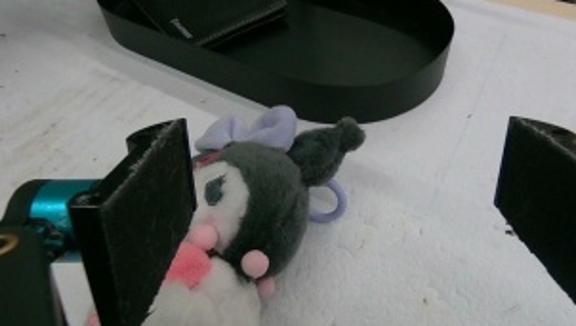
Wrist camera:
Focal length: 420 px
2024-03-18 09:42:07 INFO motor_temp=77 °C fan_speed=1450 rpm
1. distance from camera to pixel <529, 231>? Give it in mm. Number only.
94
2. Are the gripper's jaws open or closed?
The gripper's jaws are open.
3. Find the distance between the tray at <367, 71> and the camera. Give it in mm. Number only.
294
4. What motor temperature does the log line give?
77 °C
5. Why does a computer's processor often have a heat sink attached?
A heat sink draws heat away from the processor so it doesn't overheat.
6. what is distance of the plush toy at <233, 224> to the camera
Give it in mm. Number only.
153
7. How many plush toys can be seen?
Just one
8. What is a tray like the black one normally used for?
Holding or carrying small items
